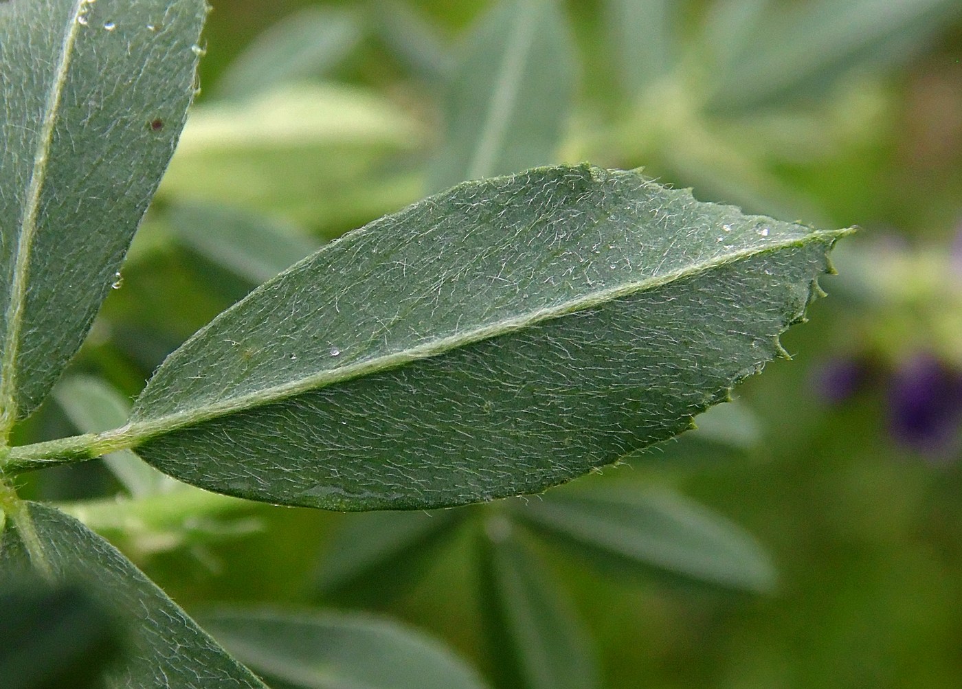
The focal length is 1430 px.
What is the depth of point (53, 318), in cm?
5.1
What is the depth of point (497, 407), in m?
0.05
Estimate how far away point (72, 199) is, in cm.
5.2
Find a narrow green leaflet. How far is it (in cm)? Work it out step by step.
Location: (479, 345)
Edge pixels: (17, 466), (837, 235)
Span in the image = √((837 − 17)² + (466 − 235)²) = 852 px
Real span ≈ 2.9 cm
Distance = focal length × real span ÷ span in the image = 1430 × 2.9 ÷ 852 = 4.9 cm
